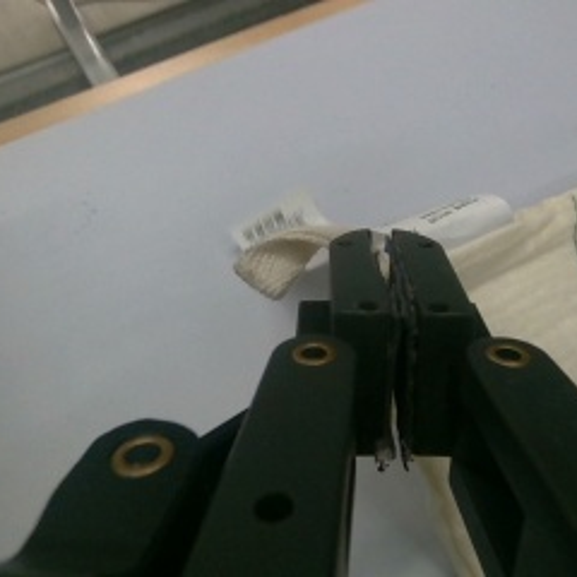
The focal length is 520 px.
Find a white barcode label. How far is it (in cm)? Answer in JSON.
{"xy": [294, 212], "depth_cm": 17.7}
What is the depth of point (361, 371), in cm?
8.5
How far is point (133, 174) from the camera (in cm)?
18.9
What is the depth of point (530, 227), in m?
0.154
